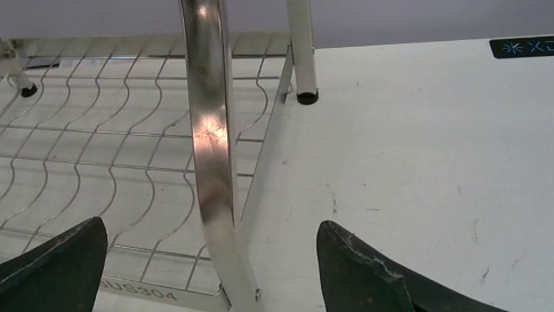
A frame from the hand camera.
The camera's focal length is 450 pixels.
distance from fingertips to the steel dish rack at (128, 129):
39 centimeters.
